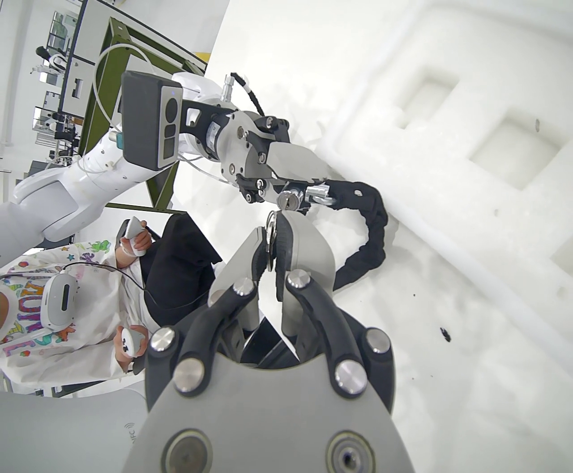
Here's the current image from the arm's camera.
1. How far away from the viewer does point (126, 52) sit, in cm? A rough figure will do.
Roughly 64 centimetres from the viewpoint.
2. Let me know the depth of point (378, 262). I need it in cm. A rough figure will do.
Its depth is about 24 centimetres.
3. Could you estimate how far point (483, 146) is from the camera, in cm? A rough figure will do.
The camera is 17 centimetres from point (483, 146).
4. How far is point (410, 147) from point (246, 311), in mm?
Roughly 219 millimetres.
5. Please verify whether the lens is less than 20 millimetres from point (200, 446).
No.
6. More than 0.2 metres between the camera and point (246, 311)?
No.
